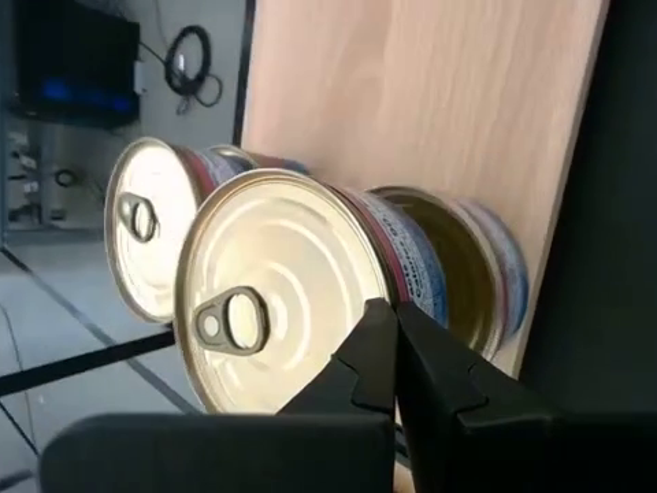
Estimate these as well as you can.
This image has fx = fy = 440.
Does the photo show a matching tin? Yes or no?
Yes
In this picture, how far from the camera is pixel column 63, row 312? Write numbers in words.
Two hundred ninety-five centimetres
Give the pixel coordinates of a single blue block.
No single blue block in this image
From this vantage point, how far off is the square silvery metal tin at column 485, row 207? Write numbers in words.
Not in this picture
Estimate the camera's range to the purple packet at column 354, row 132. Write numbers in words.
Can't see any purple packet
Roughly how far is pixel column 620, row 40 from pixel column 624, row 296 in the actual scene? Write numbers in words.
Twelve centimetres
